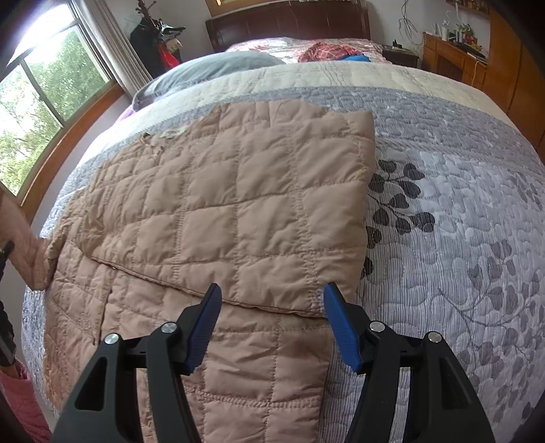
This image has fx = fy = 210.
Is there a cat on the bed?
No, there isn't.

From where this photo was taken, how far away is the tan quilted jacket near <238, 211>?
16.4 centimetres.

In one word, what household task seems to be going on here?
Folding

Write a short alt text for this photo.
Gripper over a tan quilted jacket on a bed

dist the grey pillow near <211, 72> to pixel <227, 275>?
88.3 centimetres.

